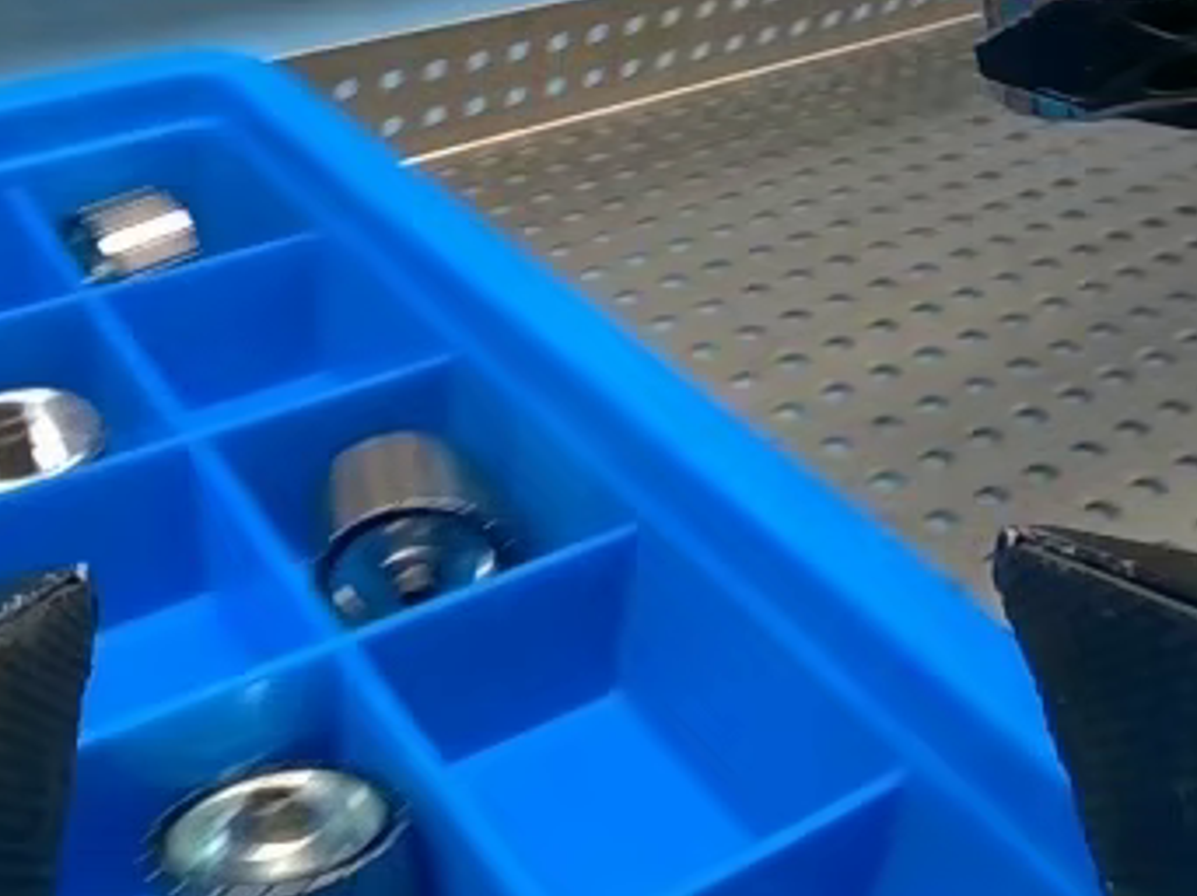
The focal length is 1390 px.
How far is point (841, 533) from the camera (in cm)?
18.2
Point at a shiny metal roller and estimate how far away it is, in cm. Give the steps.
Location: (418, 533)
Edges: (322, 548), (482, 487)
Size in pixels = sqrt((482 - 322)^2 + (548 - 487)^2) = 171 px
Real size ≈ 2.7 cm
Distance from the camera = focal length * real size / size in pixels = 1390 * 2.7 / 171 = 21.9 cm
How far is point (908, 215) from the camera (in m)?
0.385
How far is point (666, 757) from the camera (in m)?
0.215
